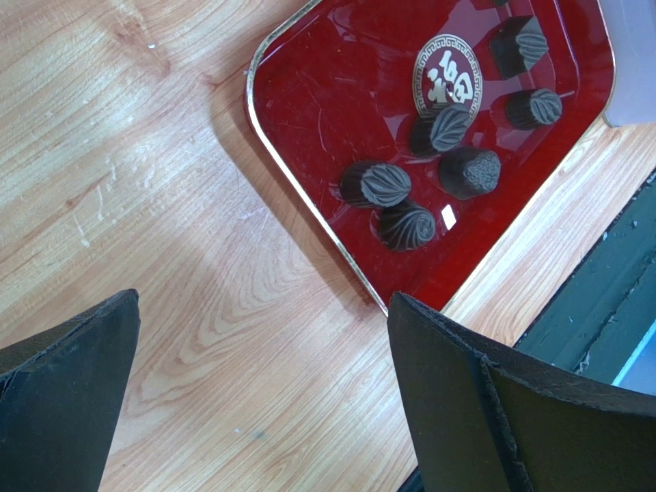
Q: Does reaching the red tray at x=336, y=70 mean moving the hand left or right?
A) right
B) left
A: A
Q: Could you work out how far sideways the hand needs to shift to line up with the chocolate at x=469, y=168?
A) right 4.4 inches
B) left 4.4 inches
A: A
Q: Along the approach direction, how far must the gripper still advance to reach the red tray?
A) 4.8 inches
B) 2.7 inches
A: A
Q: Tell me how much farther the gripper must advance to line up with the chocolate at x=469, y=168.
A) 4.3 inches
B) 7.7 inches
C) 1.3 inches
D) 2.4 inches
A: A
